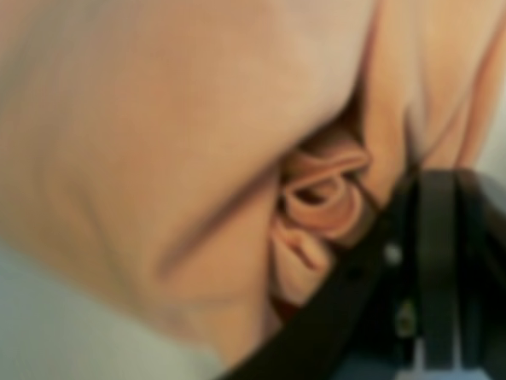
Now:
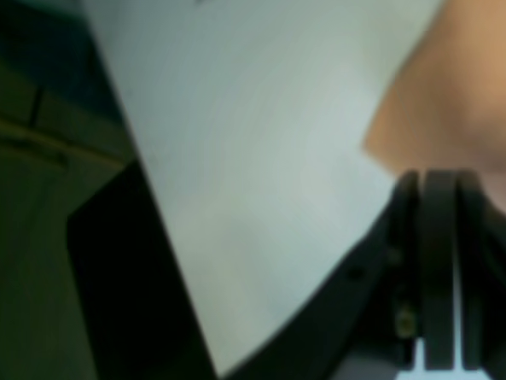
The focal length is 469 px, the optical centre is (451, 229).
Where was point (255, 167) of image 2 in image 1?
out of view
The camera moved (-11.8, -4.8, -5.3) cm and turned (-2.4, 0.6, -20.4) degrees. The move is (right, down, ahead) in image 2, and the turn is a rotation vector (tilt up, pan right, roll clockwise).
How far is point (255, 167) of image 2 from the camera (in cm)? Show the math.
Match in image 1: out of view, so can't triangulate
Estimated depth: about 28.0 cm
